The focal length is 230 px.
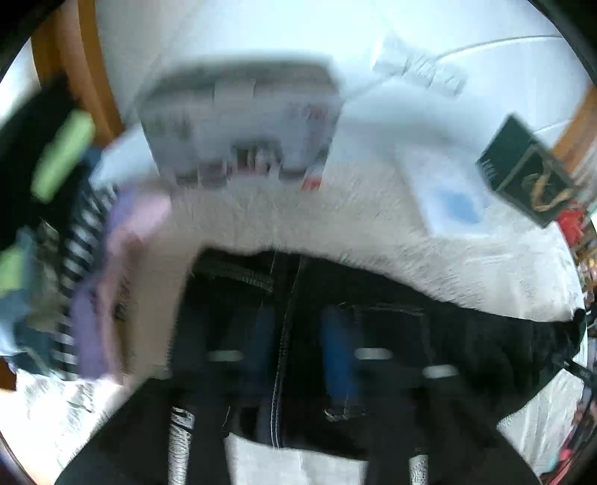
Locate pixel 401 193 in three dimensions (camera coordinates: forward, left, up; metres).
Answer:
(0.276, -0.140, 0.076)

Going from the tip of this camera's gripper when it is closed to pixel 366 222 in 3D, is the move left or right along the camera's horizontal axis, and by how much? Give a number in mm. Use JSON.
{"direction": "right", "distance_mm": 80}

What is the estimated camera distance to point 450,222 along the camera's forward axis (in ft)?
0.873

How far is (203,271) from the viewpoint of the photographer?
20.2cm

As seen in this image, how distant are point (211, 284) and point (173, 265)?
4.7cm

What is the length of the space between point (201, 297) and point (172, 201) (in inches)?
4.98

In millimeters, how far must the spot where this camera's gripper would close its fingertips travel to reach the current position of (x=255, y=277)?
83

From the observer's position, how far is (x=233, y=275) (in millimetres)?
203

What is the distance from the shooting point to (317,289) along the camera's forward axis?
0.206 m

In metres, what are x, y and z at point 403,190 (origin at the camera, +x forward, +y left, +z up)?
(0.280, -0.145, 0.082)

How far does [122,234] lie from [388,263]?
0.986 ft

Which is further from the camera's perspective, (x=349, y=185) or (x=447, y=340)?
(x=349, y=185)

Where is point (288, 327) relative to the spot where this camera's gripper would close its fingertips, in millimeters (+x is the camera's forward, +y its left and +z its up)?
(52, 6, -28)

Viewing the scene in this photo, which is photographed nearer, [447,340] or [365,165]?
[447,340]

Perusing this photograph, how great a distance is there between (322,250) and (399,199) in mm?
134

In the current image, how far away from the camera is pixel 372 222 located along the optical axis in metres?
0.250

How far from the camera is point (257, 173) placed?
265 mm

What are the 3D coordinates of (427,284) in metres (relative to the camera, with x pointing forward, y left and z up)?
(0.222, -0.145, -0.037)

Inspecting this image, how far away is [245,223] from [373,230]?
0.139 metres

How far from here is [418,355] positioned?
0.185m

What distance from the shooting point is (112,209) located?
224 mm

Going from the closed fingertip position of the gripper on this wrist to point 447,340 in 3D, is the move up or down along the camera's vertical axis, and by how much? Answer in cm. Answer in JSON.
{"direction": "down", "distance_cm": 6.1}

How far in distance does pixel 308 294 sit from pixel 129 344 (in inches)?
7.15

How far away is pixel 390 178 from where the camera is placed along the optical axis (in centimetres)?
28.6
